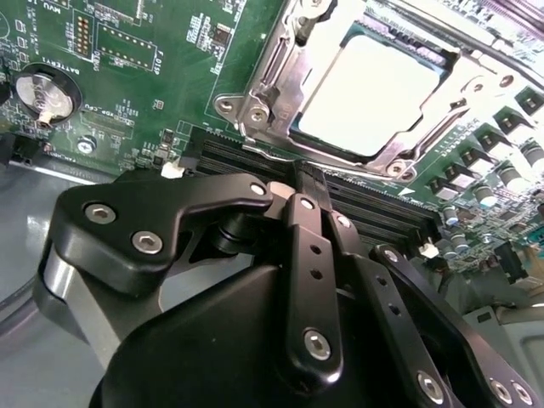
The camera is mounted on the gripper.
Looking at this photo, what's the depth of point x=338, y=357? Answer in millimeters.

Looks like 65 millimeters.

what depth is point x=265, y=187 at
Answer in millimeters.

116 millimeters from the camera.

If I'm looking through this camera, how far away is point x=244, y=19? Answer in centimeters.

11.3 centimeters, roughly.

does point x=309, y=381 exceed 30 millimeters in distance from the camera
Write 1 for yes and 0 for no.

1

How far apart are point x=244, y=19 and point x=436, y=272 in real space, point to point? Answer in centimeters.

roughly 19.6 centimeters

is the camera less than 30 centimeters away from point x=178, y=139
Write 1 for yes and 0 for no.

1

